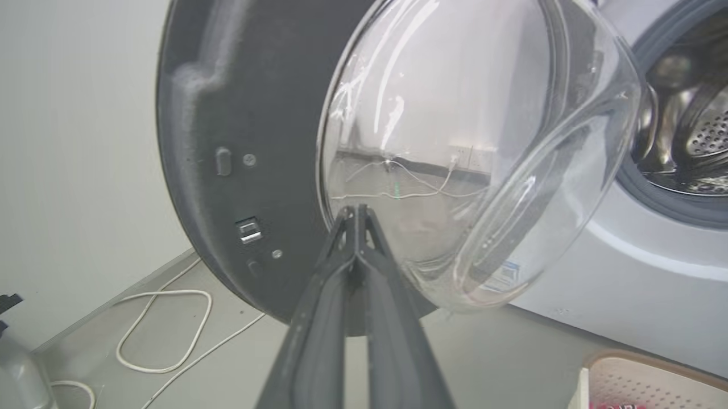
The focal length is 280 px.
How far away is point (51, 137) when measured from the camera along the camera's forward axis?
0.628 m

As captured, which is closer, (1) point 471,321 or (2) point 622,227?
(2) point 622,227

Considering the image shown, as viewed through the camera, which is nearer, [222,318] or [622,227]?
[622,227]

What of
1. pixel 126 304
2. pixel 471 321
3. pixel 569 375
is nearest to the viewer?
pixel 569 375

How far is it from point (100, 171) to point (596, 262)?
46.02 inches

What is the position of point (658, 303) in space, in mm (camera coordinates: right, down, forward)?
(512, 187, 450)

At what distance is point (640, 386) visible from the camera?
393mm

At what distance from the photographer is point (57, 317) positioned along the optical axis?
2.360 ft

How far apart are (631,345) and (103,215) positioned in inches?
51.40

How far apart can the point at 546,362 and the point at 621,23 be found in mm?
598

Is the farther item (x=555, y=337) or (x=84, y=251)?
(x=84, y=251)

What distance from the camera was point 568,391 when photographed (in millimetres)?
492

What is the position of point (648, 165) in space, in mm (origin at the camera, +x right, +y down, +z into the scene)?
(438, -48, 405)

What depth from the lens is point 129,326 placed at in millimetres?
748

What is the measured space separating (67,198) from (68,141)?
0.492ft

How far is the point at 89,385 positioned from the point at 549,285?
3.461 ft

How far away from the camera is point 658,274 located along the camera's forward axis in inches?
16.92

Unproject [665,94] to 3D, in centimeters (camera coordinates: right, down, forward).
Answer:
(41.6, -14.0, 35.6)

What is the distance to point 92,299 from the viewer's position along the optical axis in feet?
2.574

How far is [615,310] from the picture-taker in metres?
0.500

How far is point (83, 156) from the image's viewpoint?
0.690m

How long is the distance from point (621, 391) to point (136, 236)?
3.943 ft

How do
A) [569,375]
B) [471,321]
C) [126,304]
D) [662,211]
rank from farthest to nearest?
[126,304] → [471,321] → [569,375] → [662,211]
